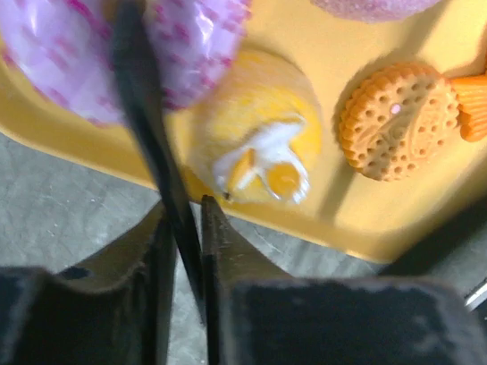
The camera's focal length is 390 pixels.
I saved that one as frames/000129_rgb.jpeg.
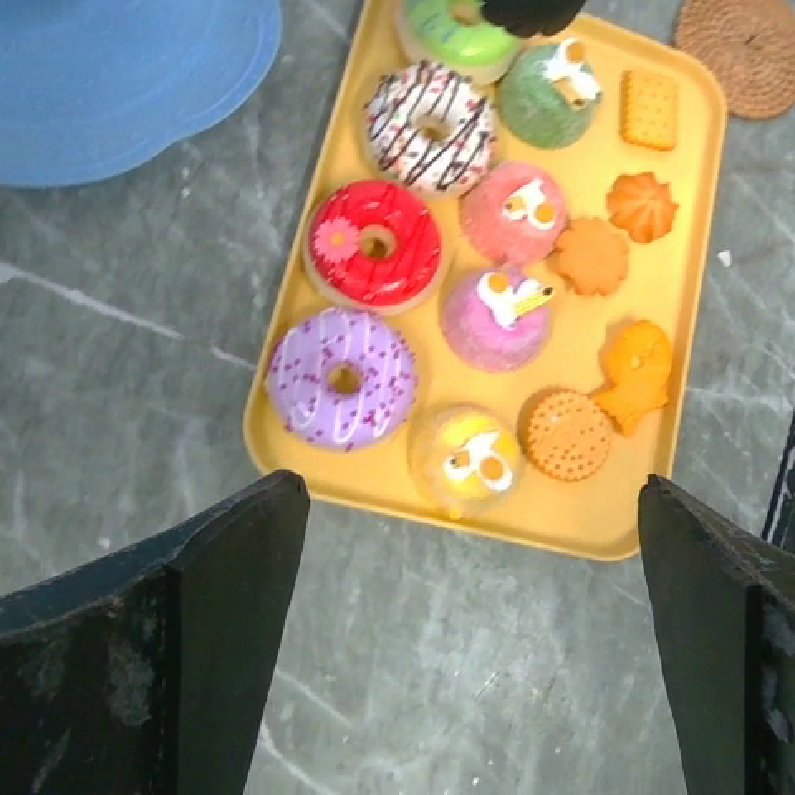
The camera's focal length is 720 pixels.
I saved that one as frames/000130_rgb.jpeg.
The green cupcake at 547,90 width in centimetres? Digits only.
5.3
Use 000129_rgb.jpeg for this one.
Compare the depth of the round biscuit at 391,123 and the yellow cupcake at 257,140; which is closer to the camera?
yellow cupcake
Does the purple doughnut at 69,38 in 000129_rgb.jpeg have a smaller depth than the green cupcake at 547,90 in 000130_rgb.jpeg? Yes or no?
Yes
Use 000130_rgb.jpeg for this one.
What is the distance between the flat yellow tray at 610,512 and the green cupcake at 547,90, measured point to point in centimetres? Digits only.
23.0
